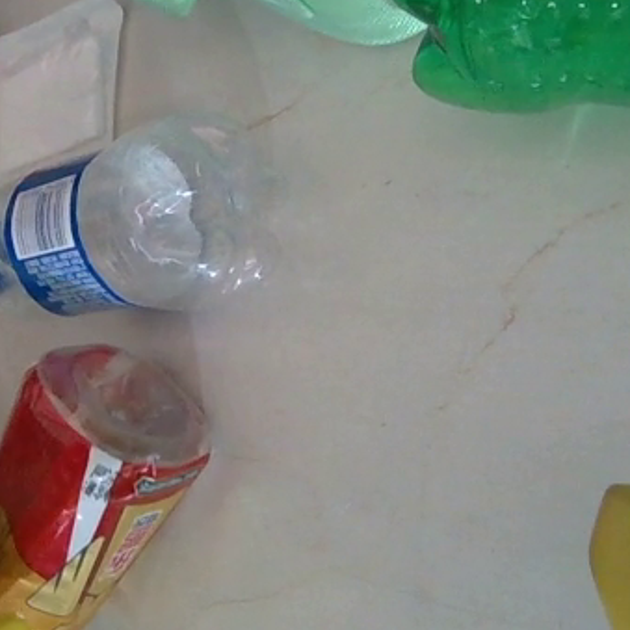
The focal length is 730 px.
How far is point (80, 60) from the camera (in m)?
0.341
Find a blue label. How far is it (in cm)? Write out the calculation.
Position in the image: (43, 238)
Edges: (41, 172), (75, 312)
Apparent size = √((75 − 41)² + (312 − 172)²) = 144 px
True size ≈ 5.0 cm
Distance = focal length × true size / apparent size = 730 × 5.0 / 144 = 25.3 cm
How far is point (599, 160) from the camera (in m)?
0.188
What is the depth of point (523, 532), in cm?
18.3
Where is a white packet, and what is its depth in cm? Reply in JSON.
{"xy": [51, 105], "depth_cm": 34.9}
